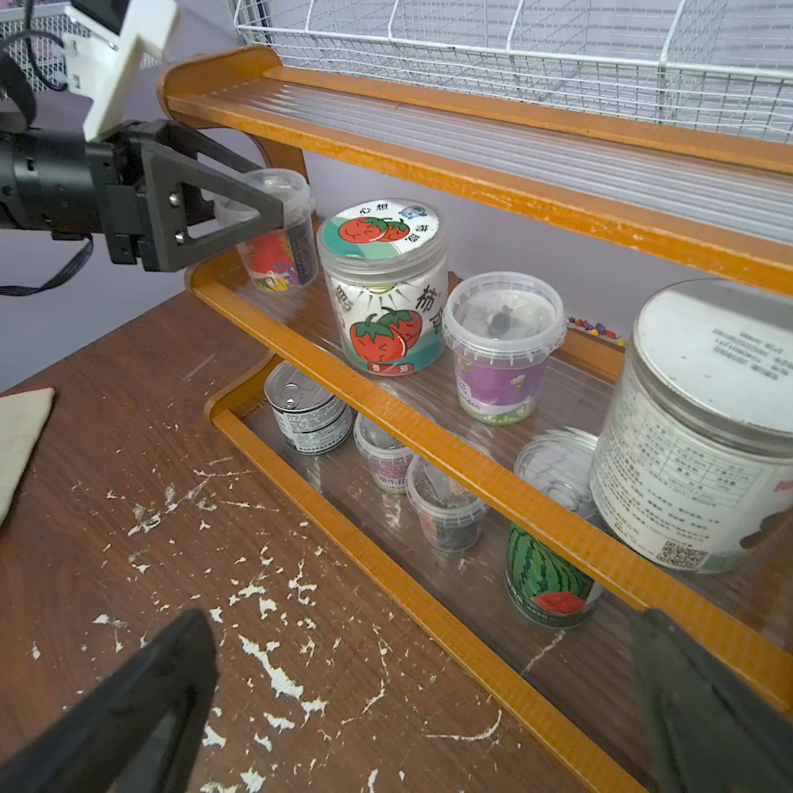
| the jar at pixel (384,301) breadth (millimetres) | 74 |
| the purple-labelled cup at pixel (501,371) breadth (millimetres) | 61 |
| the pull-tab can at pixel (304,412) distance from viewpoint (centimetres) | 40 |
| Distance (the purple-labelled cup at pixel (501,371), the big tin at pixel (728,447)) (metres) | 0.11 |
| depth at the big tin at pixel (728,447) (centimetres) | 16 |
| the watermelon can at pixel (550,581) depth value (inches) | 11 |
